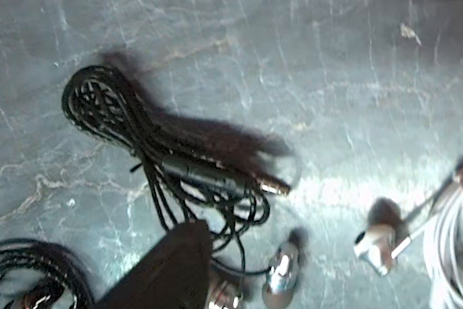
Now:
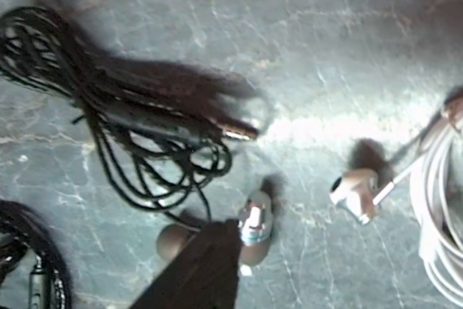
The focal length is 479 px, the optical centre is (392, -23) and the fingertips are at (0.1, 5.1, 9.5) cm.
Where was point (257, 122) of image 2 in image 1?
[289, 178]
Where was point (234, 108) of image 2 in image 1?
[270, 164]
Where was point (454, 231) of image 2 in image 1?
[461, 285]
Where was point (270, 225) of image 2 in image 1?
[295, 275]
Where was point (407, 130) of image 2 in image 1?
[422, 192]
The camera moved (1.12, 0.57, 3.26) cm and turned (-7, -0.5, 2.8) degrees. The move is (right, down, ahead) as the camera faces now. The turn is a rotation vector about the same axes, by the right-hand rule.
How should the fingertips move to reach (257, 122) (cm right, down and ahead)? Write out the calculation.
Match in image 1: (289, 178)
Lens distortion: small
With the camera's turn undone = (289, 178) rotated by (7, 0.5, -2.8) degrees = (306, 116)
Parallax in x = 306 - 257 = 49 px
Pixels from centre = 306 - 392 = -86 px
Depth = (focal length × move right - pixels from centre × move ahead) / parallax = (479 × 1.12 - (-86) × 3.26) / 49 = (536.48 - (-280.36)) / 49 = 816.84 / 49 = 16.7 cm
Right of the camera ≈ -4.7 cm
Down from the camera ≈ 4.7 cm
Offset = (right, down, depth) - fingertips = (-4.7, 4.7, 16.7) - (0.1, 5.1, 9.5) = (-4.8, -0.4, 7.2) cm
Would closing now pinch that exact spot? no
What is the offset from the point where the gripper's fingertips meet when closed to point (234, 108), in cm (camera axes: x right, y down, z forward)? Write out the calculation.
Match in image 1: (270, 164)
Lens distortion: small
With the camera's turn undone = (270, 164) rotated by (7, 0.5, -2.8) degrees = (287, 104)
Parallax in x = 287 - 234 = 53 px
Pixels from centre = 287 - 392 = -105 px
Depth = (focal length × move right - pixels from centre × move ahead) / parallax = (479 × 1.12 - (-105) × 3.26) / 53 = (536.48 - (-342.3)) / 53 = 878.78 / 53 = 16.6 cm
Right of the camera ≈ -5.5 cm
Down from the camera ≈ 4.2 cm
Offset = (right, down, depth) - fingertips = (-5.5, 4.2, 16.6) - (0.1, 5.1, 9.5) = (-5.6, -0.9, 7.1) cm
Would closing now pinch that exact spot? no
